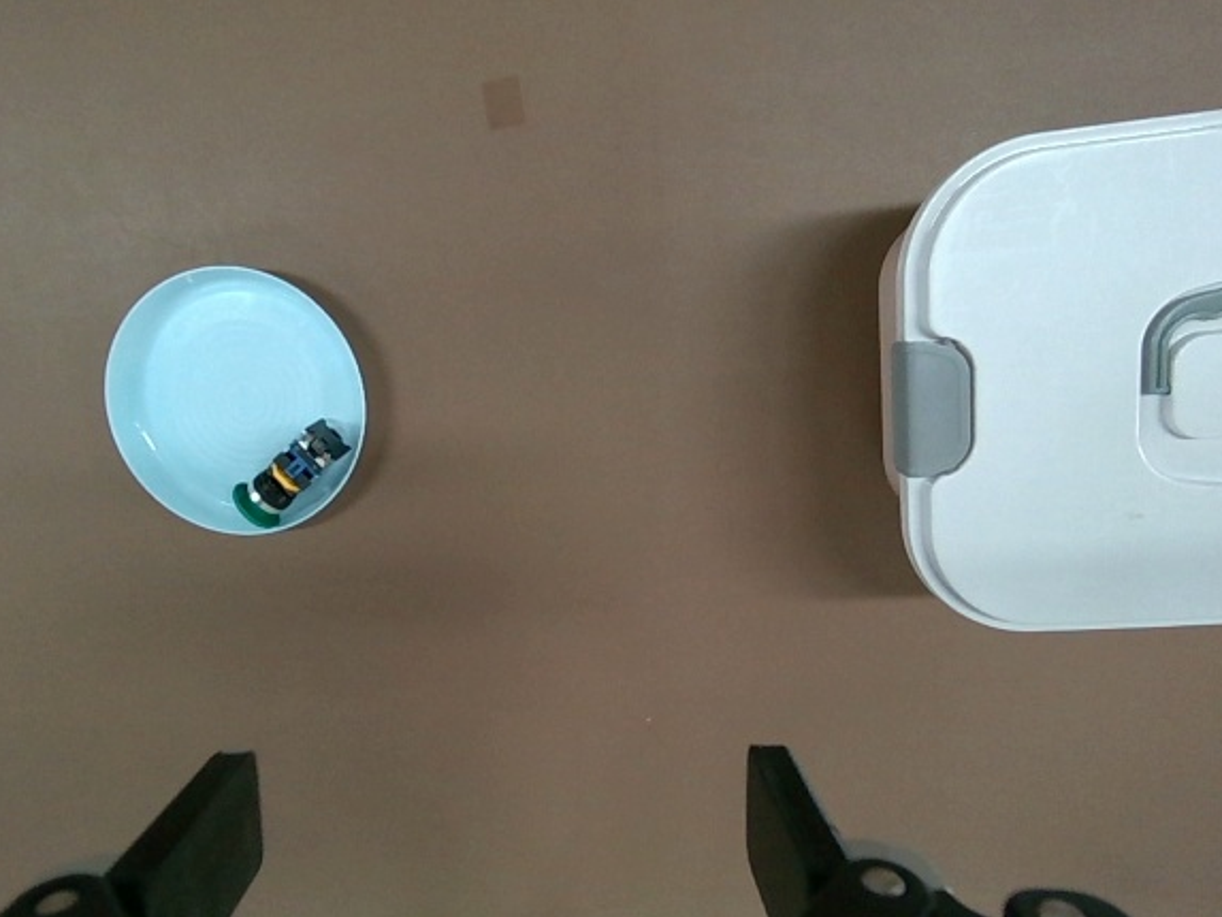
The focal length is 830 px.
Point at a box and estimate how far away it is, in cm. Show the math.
Position in the image: (1088, 380)
Edge pixels: (1058, 131), (1058, 630)
Apparent size = 630 − 131 = 499 px
Physical size ≈ 23.5 cm
Distance = focal length × physical size ÷ apparent size = 830 × 23.5 ÷ 499 = 39.1 cm
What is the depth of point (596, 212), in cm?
53.2
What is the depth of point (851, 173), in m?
0.514
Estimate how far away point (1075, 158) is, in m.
0.360
